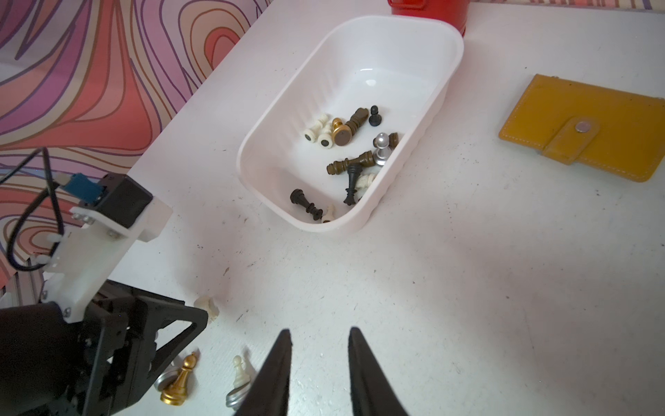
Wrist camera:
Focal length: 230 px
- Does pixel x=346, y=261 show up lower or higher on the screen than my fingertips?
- higher
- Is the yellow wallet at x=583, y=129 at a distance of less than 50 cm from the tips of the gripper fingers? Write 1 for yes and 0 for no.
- 1
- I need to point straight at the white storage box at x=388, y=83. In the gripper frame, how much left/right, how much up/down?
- right 8.9 cm, up 8.7 cm
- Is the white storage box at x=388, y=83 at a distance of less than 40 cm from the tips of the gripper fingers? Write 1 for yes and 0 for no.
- 1
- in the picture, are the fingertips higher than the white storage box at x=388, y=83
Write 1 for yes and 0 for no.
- 0
